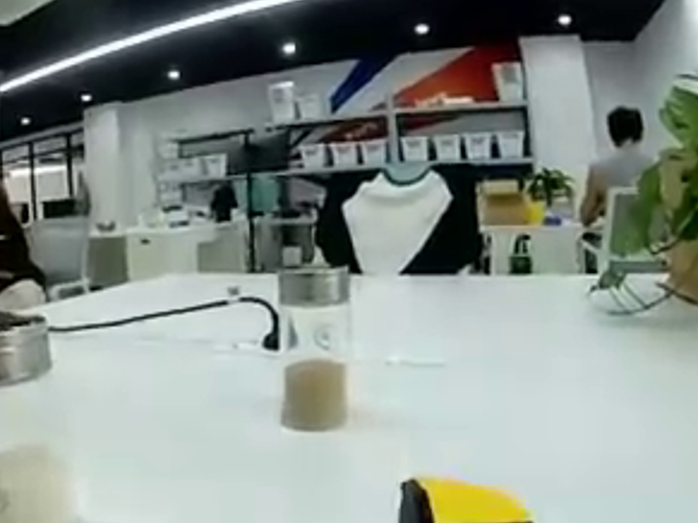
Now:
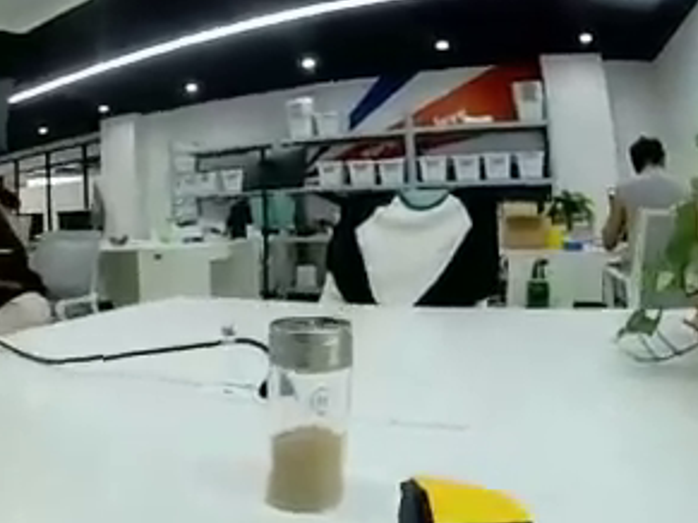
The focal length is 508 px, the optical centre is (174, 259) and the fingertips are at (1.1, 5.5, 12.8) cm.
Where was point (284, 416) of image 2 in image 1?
[290, 358]
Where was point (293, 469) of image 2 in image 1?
[303, 395]
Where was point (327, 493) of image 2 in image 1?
[335, 415]
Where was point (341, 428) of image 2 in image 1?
[344, 360]
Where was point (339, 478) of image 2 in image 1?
[344, 405]
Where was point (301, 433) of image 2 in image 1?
[307, 365]
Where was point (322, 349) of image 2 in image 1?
[324, 285]
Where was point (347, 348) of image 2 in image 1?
[346, 288]
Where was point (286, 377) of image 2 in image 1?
[291, 323]
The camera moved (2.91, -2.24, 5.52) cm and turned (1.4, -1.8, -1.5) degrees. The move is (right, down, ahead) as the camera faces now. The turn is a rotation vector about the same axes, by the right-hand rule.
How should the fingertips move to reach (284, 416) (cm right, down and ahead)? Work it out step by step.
In image 1: (290, 358)
Lens distortion: too large to triangulate
Depth ≈ 30.1 cm
Right of the camera ≈ 6.8 cm
Down from the camera ≈ 9.8 cm
From the fingertips = (right, down, depth) - fingertips = (6.8, 9.8, 30.1) - (1.1, 5.5, 12.8) = (5.7, 4.3, 17.3) cm
Would the fingertips close on that exact spot? no
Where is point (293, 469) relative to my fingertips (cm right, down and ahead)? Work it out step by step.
In image 1: (303, 395)
Lens distortion: too large to triangulate
Depth ≈ 29.8 cm
Right of the camera ≈ 7.6 cm
Down from the camera ≈ 13.4 cm
From the fingertips = (right, down, depth) - fingertips = (7.6, 13.4, 29.8) - (1.1, 5.5, 12.8) = (6.5, 7.9, 17.0) cm
Would the fingertips close on that exact spot? no
